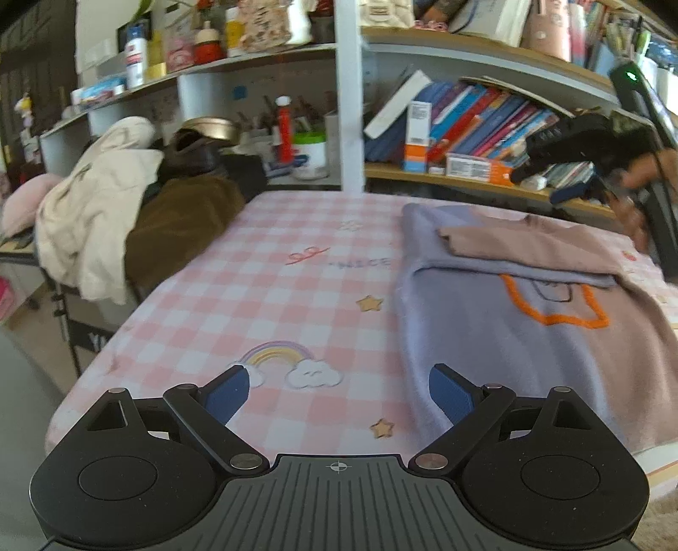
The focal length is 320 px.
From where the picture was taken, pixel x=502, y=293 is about 31.2 cm away.
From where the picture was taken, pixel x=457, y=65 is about 59.2 cm away.
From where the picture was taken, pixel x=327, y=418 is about 21.5 cm away.
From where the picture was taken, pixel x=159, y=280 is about 36.8 cm away.
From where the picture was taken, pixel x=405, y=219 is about 44.3 cm away.
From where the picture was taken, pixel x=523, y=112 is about 48.8 cm away.
